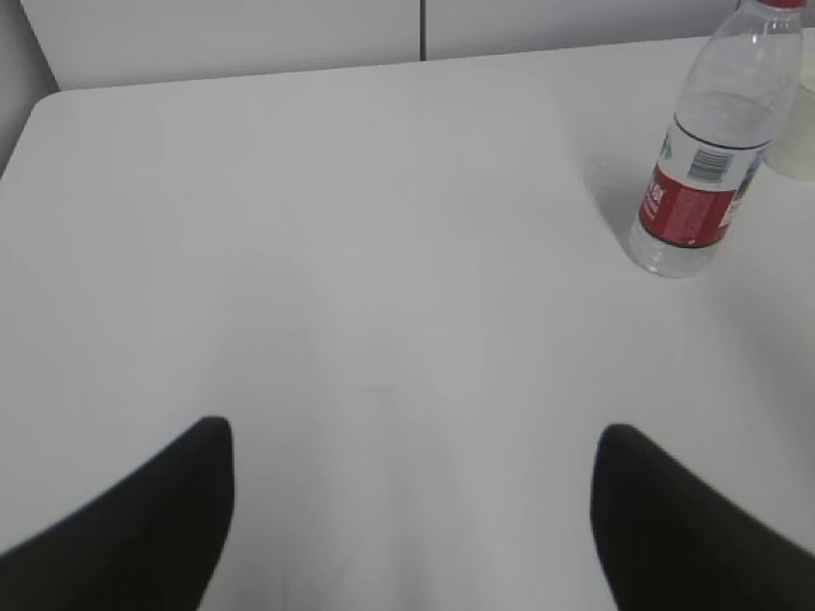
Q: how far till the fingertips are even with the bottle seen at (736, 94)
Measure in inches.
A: 11.0 in.
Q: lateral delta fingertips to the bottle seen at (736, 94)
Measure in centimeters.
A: 18.5 cm to the right.
